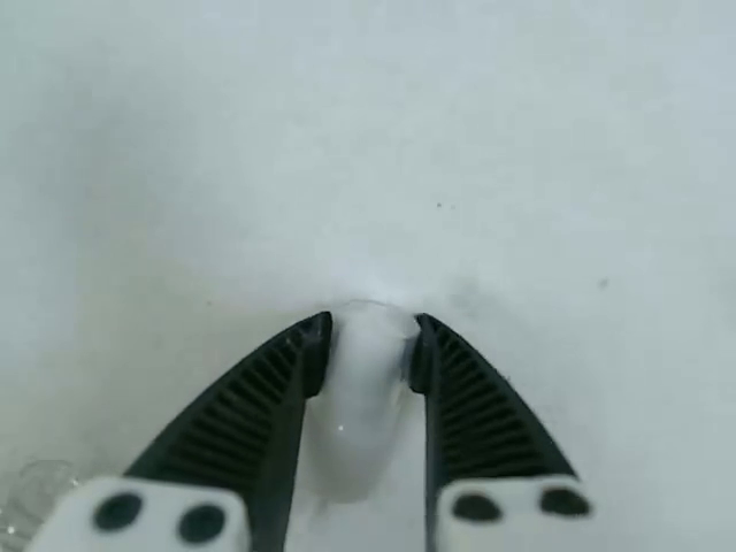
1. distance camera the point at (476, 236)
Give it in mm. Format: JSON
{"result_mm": 132}
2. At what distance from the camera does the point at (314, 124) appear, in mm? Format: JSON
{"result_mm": 125}
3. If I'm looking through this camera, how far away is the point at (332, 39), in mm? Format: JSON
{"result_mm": 120}
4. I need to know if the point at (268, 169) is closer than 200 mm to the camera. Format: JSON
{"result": true}
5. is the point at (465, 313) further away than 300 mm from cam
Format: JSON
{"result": false}
